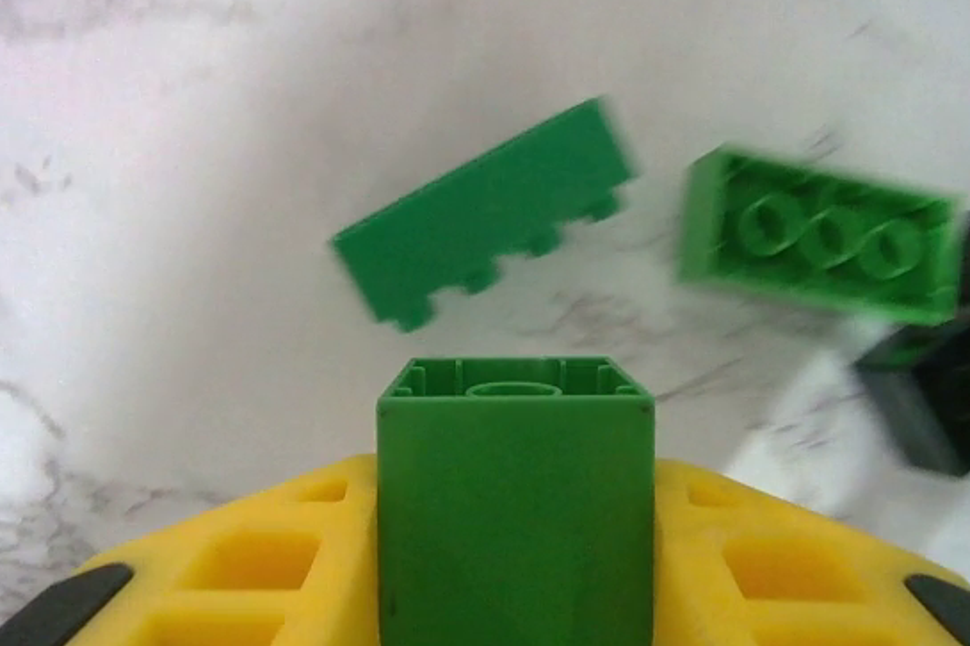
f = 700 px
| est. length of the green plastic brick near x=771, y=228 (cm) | 6.8 |
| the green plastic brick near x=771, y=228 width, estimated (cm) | 3.3 |
